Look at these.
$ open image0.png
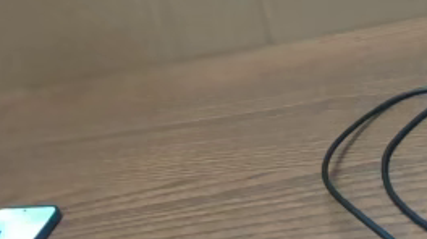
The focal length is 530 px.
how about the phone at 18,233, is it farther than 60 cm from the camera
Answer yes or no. no
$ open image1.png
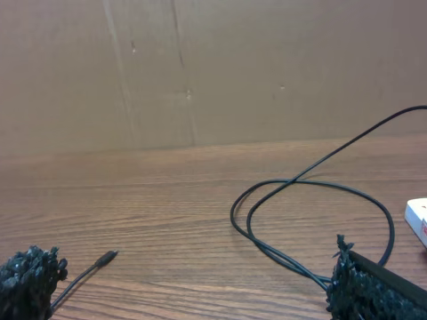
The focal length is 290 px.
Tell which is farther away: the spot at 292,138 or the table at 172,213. the spot at 292,138
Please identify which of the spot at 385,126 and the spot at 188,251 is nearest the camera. the spot at 188,251
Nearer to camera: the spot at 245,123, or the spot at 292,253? the spot at 292,253
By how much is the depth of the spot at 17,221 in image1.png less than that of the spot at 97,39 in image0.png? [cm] 25.1 cm
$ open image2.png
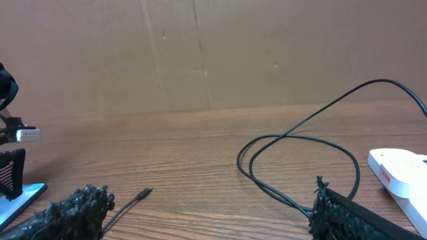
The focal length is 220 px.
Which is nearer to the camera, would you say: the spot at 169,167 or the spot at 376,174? the spot at 376,174
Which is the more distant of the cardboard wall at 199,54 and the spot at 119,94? the spot at 119,94
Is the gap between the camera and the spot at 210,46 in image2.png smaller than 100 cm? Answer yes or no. yes
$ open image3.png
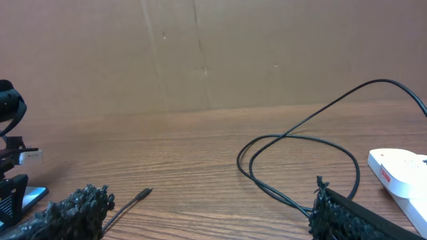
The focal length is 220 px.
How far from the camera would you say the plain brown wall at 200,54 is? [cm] roughly 59.8 cm
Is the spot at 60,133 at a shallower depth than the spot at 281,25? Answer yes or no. no
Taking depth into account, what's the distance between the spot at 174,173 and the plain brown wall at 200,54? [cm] roughly 34.0 cm
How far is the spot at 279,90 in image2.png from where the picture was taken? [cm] roughly 59.6 cm
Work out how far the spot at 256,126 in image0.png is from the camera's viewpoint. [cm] roughly 49.6 cm
